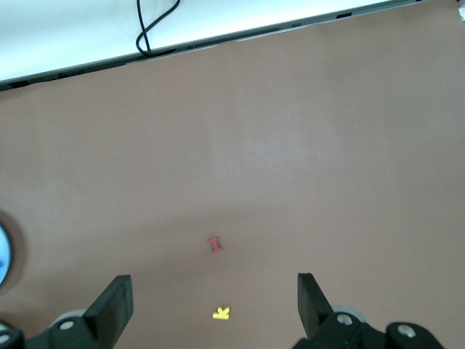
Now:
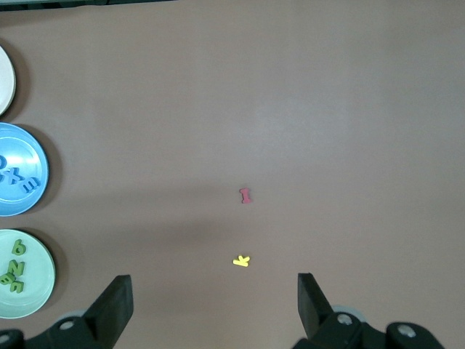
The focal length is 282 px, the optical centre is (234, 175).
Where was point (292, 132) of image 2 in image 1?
[252, 174]
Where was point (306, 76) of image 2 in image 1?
[256, 117]
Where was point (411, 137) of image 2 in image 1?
[370, 161]
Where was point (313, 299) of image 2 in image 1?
on the gripper
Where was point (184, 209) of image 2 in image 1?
[154, 267]
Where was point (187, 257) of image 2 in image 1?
[164, 318]
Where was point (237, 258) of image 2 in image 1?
[216, 311]
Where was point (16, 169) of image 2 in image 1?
out of view
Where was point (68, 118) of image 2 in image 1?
[27, 192]
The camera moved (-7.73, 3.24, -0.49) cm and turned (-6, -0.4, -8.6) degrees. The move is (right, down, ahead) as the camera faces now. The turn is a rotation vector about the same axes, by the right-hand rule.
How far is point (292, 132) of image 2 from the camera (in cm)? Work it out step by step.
Same point in image 1: (252, 174)
Lens distortion: small
Corrected for the turn = (252, 174) rotated by (6, 0.4, 8.6) degrees = (256, 147)
Disparity in x = 256 - 292 = -36 px
Pixels from centre = 256 - 234 = 22 px
Depth = (focal length * move right - pixels from centre * move ahead) / disparity = (282 * (-7.73) - 22 * (-0.49)) / (-36) = (-2179.86 - (-10.78)) / (-36) = -2169.08 / (-36) = 60.3 cm
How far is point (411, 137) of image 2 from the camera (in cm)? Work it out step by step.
Same point in image 1: (370, 161)
Lens distortion: small
Corrected for the turn = (370, 161) rotated by (6, 0.4, 8.6) degrees = (376, 152)
Disparity in x = 376 - 411 = -35 px
Pixels from centre = 376 - 234 = 142 px
Depth = (focal length * move right - pixels from centre * move ahead) / disparity = (282 * (-7.73) - 142 * (-0.49)) / (-35) = (-2179.86 - (-69.58)) / (-35) = -2110.28 / (-35) = 60.3 cm
